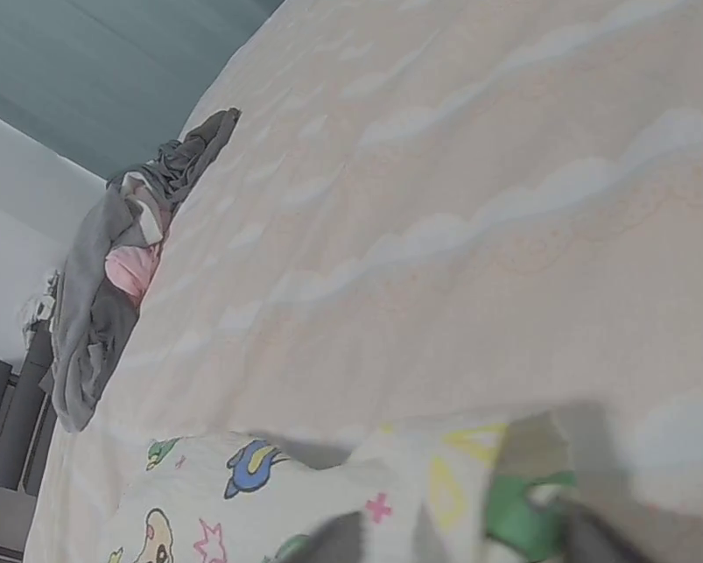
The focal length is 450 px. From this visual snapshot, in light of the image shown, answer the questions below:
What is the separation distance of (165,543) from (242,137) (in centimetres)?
46.5

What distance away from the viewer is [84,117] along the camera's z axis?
2.028 m

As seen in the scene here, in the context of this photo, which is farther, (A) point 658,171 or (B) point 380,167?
(B) point 380,167

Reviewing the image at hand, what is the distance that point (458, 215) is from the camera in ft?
0.523

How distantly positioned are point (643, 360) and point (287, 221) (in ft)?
0.769

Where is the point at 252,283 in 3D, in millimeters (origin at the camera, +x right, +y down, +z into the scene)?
(-63, 1, 290)

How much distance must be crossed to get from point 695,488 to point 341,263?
0.546ft

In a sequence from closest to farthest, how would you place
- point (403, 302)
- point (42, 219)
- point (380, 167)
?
point (403, 302) < point (380, 167) < point (42, 219)

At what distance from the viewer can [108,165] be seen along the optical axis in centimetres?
234.8

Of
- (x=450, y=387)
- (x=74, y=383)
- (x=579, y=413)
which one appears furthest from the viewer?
(x=74, y=383)

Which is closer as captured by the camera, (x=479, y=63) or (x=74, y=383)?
(x=479, y=63)

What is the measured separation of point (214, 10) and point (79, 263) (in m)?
1.199

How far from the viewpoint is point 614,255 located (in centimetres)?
10.3

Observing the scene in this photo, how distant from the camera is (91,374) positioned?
61.6cm

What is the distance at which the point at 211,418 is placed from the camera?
0.846 ft

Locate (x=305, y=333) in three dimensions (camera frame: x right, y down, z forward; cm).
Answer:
(-2.1, 2.4, 20.9)

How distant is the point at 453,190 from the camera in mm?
168

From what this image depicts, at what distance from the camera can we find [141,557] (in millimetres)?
209

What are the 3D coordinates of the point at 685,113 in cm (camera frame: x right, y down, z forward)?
(9.1, -4.8, 10.0)

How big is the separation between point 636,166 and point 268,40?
91.3 cm

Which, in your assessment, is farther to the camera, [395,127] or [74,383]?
[74,383]

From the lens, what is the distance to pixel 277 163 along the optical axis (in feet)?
1.216

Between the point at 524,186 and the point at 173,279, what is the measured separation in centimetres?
44.2
